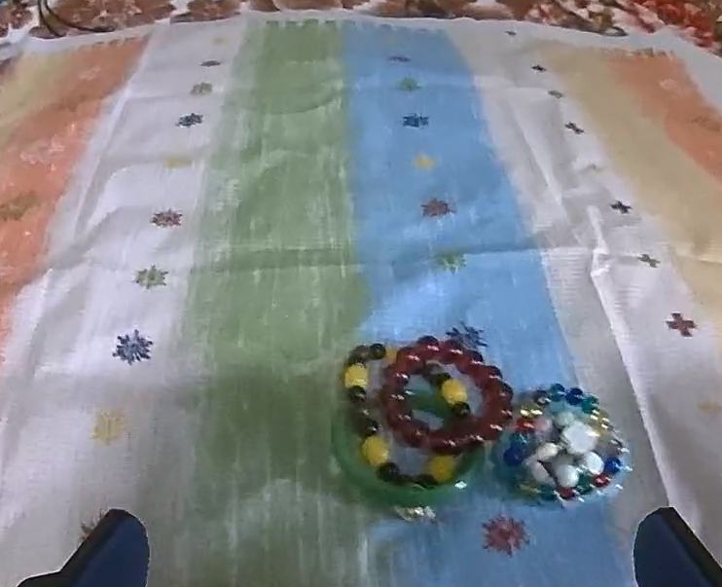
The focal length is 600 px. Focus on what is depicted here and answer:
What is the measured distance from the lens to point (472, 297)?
1.111ft

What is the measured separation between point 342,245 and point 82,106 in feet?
1.001

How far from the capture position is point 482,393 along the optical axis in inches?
11.39

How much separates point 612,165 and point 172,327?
349mm

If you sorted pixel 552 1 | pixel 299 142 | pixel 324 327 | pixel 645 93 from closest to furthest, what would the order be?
pixel 324 327 → pixel 299 142 → pixel 645 93 → pixel 552 1

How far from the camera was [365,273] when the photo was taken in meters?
0.352

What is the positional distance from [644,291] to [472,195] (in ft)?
0.439

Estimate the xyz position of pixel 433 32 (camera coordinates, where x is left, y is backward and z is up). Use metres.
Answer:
(-0.074, -0.598, 0.281)

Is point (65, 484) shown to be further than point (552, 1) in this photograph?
No

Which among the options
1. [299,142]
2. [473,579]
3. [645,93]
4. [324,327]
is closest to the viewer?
[473,579]

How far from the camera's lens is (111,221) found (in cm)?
37.9

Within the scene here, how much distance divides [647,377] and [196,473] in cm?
24.1

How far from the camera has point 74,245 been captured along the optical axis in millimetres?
360

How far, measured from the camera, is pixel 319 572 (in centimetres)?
23.1

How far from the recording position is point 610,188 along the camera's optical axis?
1.379 feet

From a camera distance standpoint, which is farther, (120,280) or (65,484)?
(120,280)

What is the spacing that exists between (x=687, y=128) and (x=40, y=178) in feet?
1.883

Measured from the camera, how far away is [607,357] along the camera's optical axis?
309 millimetres

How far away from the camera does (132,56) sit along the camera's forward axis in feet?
1.822

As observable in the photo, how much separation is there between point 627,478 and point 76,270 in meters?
0.337

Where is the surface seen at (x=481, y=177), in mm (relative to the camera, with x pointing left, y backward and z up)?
(-85, -421, 84)

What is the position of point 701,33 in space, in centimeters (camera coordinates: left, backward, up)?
(-45.8, -67.6, 37.1)

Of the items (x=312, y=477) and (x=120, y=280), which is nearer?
(x=312, y=477)
